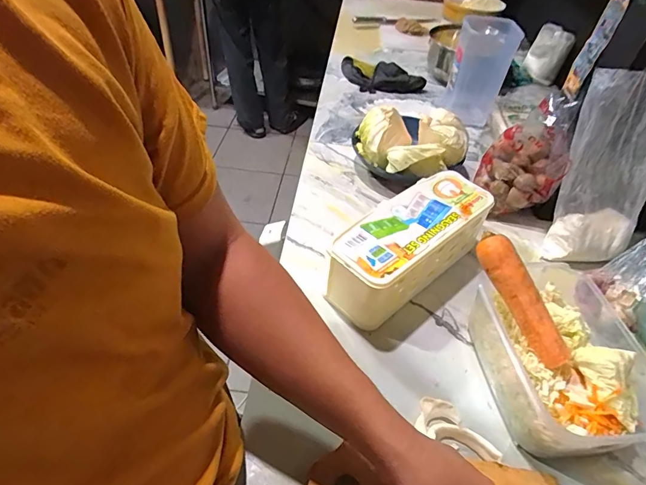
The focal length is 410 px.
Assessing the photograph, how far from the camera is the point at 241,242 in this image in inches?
14.18

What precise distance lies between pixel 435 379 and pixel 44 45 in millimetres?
451

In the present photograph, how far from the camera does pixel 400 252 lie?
0.48m

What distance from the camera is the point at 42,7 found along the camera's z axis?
0.618 feet

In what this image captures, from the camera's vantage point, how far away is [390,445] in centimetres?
30.2

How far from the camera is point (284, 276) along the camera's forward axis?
1.215 ft

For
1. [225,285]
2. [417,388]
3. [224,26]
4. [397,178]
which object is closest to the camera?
[225,285]

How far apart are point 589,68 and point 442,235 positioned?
0.32 meters

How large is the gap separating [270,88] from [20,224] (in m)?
2.39

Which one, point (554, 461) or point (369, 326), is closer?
point (554, 461)

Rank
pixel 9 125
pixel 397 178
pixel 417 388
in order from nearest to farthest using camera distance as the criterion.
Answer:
pixel 9 125, pixel 417 388, pixel 397 178

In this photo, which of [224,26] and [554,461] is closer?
[554,461]

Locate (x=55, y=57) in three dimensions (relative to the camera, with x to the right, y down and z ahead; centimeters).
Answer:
(-11.8, -8.2, 18.3)

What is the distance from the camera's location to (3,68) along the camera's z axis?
170mm

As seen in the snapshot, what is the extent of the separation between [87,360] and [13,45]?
0.477 feet

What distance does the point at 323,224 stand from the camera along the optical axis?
63.4 cm

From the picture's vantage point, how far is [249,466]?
1.286 ft

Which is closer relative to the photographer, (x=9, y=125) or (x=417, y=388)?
(x=9, y=125)

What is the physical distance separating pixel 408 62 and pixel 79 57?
1023mm

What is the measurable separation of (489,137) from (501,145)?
254 mm

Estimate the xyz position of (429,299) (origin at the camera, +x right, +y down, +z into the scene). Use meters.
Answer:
(0.140, 0.076, 0.547)

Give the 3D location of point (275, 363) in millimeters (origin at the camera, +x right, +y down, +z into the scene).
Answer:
(-39, 99, 337)

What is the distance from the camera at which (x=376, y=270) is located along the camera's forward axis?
0.46m
